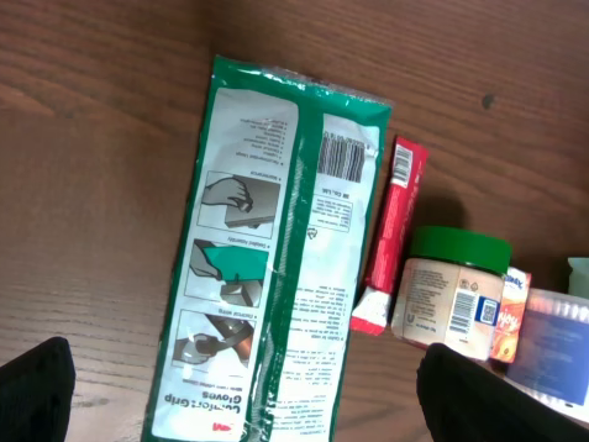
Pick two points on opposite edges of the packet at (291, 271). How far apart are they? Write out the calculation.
Real span ≈ 13.0 cm
Opposite edges: (180, 249), (356, 284)
Span in the image = √((356 - 180)² + (284 - 249)²) = 179 px
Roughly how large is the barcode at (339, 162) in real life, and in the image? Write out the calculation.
Real span ≈ 3.0 cm
Opposite edges: (336, 177), (346, 137)
Span in the image = √((346 - 336)² + (177 - 137)²) = 41 px
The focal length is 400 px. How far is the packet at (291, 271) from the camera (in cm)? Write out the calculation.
Distance = focal length · real span / span in the image = 400 · 13.0 / 179 = 29.1 cm
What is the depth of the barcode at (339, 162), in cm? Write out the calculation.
Distance = focal length · real span / span in the image = 400 · 3.0 / 41 = 29.3 cm
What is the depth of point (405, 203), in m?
0.311
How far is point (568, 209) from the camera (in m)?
0.366
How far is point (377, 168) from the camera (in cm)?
30.4
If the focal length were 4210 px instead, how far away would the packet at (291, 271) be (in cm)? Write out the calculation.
Distance = focal length · real span / span in the image = 4210 · 13.0 / 179 = 305.8 cm
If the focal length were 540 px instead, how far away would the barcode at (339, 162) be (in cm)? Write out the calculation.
Distance = focal length · real span / span in the image = 540 · 3.0 / 41 = 39.5 cm
